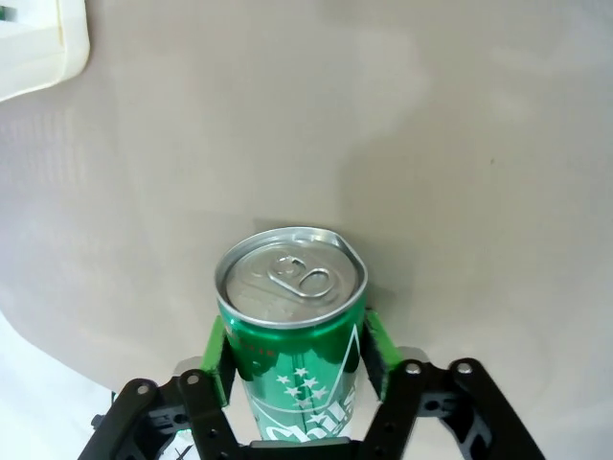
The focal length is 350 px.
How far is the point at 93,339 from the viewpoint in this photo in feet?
0.87

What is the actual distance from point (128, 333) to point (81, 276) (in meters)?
0.06

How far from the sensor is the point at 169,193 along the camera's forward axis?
14.4 cm

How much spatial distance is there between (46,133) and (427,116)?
0.624 feet

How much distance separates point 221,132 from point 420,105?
0.234 feet

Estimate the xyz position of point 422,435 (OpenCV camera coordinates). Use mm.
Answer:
(78, 135, 197)

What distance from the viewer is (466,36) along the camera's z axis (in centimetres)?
8.2

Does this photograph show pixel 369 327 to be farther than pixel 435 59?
Yes

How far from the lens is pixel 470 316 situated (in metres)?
0.14

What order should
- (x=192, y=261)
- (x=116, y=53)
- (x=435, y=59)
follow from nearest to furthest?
1. (x=435, y=59)
2. (x=116, y=53)
3. (x=192, y=261)

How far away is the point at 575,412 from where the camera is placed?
0.507ft

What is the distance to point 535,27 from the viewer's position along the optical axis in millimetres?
73

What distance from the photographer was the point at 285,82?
106 mm

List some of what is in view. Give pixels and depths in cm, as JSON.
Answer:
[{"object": "can", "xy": [292, 316], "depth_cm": 10.8}]

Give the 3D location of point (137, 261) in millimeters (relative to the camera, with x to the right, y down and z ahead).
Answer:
(-95, 14, 177)

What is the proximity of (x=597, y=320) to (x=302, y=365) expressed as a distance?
0.14 m

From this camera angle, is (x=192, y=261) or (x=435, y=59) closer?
(x=435, y=59)

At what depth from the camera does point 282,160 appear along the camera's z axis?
122 mm
